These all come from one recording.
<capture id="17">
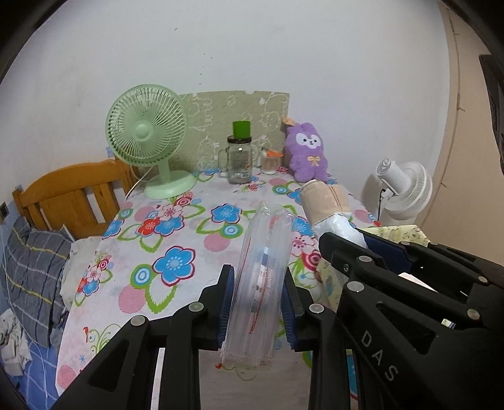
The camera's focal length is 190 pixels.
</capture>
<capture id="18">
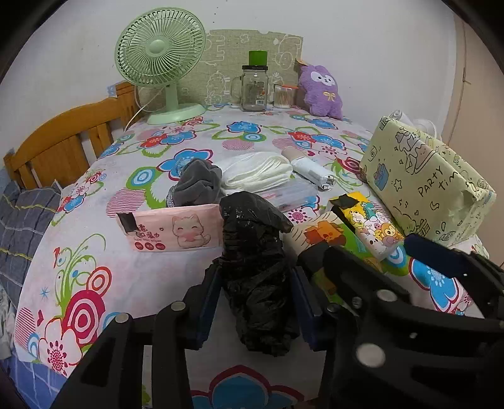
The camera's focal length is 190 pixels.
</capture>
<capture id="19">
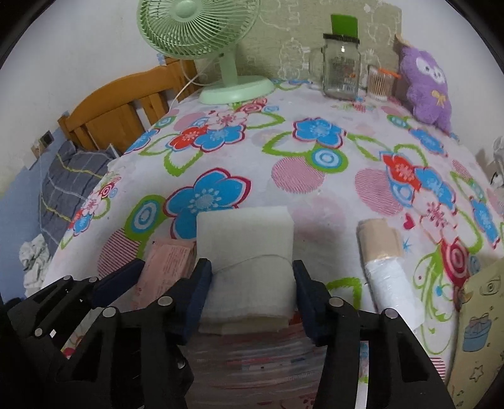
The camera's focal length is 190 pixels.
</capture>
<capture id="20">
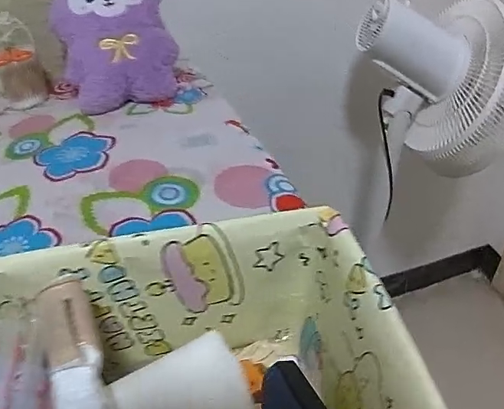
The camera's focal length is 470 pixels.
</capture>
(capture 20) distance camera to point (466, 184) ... 110.1 centimetres
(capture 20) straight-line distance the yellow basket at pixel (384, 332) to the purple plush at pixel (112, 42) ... 45.7 centimetres
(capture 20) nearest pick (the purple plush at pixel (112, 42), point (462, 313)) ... the purple plush at pixel (112, 42)
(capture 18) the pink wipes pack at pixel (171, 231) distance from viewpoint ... 13.9 centimetres
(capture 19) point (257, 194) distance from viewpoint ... 17.7 centimetres
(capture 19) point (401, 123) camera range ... 24.5 centimetres
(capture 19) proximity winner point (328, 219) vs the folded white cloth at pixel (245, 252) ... the folded white cloth at pixel (245, 252)
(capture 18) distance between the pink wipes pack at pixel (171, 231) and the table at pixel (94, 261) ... 9.3 centimetres
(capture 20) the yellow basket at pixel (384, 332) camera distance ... 16.1 centimetres
